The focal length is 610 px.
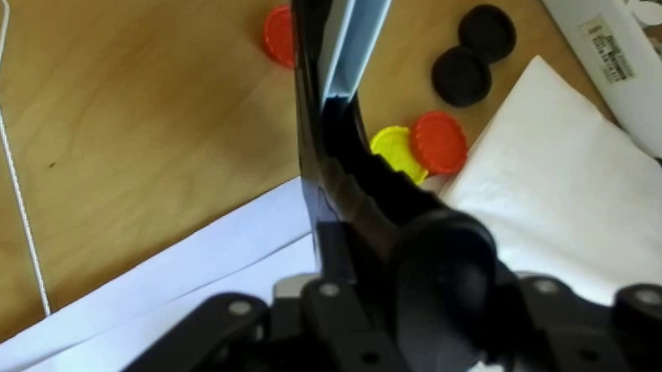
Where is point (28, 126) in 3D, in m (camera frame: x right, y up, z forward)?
(-0.124, 0.025, 0.244)

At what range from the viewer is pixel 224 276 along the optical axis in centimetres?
25.6

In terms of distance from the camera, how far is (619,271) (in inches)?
12.77

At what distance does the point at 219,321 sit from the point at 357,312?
27 millimetres

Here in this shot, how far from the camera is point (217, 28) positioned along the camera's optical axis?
0.280 m

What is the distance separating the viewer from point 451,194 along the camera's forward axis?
29.7 cm

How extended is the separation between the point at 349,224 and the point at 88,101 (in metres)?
0.156

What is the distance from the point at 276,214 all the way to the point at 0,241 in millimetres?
112

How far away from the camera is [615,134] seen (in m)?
0.344

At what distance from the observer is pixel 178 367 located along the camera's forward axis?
10.1 centimetres

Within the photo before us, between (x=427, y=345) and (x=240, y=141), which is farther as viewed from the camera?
(x=240, y=141)

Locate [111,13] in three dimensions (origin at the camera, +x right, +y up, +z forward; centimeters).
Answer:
(-9.7, 7.6, 26.4)

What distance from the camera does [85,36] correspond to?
0.259 m

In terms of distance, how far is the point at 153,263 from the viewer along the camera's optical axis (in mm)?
247

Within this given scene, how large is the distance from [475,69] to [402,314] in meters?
0.216

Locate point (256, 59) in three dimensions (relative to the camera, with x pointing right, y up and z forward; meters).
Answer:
(-0.035, 0.059, 0.284)

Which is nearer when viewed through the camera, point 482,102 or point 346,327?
point 346,327

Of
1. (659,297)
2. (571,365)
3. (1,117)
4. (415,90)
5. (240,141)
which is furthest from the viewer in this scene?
(415,90)

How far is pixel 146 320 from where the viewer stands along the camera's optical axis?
0.240 meters

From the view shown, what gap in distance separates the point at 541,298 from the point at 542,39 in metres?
0.251

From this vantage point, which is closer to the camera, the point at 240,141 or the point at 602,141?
the point at 240,141

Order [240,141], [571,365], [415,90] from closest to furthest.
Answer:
[571,365] < [240,141] < [415,90]
